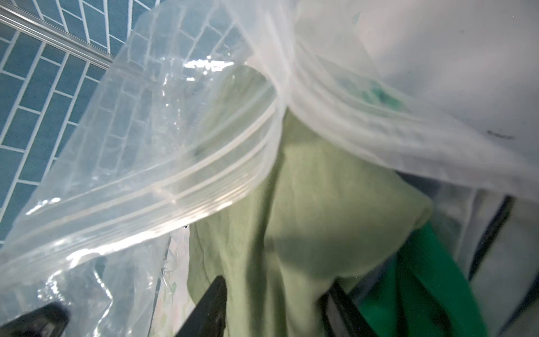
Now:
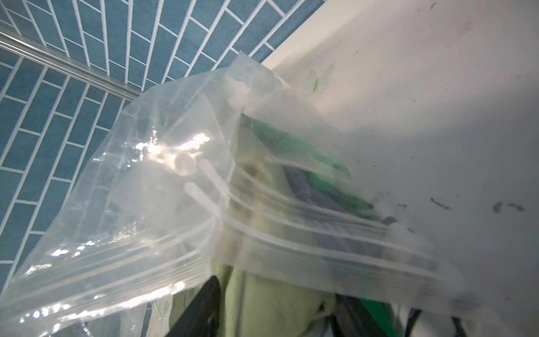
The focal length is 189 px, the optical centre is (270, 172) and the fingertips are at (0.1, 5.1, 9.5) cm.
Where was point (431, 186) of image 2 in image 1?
[487, 118]
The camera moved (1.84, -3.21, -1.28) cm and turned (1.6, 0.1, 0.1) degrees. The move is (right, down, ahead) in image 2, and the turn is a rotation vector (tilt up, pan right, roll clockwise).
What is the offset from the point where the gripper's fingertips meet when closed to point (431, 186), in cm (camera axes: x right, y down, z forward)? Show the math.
Match in image 1: (487, 118)
Lens distortion: small
With the camera's turn undone = (487, 118) rotated by (-1.6, -0.1, -0.1) degrees = (485, 123)
Parallax in y = 123 - 186 = -63 px
Pixels from centre = 123 - 172 = -49 px
Depth = (focal length * move down - pixels from centre * move ahead) / parallax = (189 * (-3.21) - (-49) * (-1.28)) / (-63) = (-606.69 - 62.72) / (-63) = -669.41 / (-63) = 10.6 cm
Right of the camera = (x - centre x) * depth / focal length = (431 - 270) * 10.6 / 189 = 9.0 cm
Down from the camera = (y - centre y) * depth / focal length = (186 - 172) * 10.6 / 189 = 0.8 cm
From the fingertips = (right, down, depth) - fingertips = (9.0, 0.8, 10.6) - (0.1, 5.1, 9.5) = (8.9, -4.3, 1.1) cm
Between the fingers? no
